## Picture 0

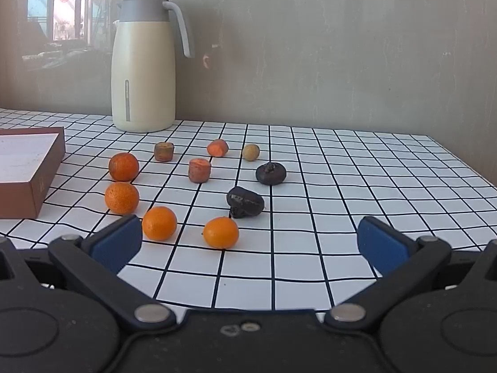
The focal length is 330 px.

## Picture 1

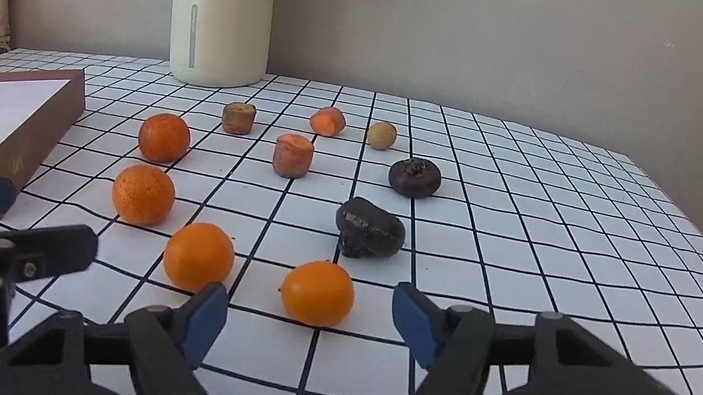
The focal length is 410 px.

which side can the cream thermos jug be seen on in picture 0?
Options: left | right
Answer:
left
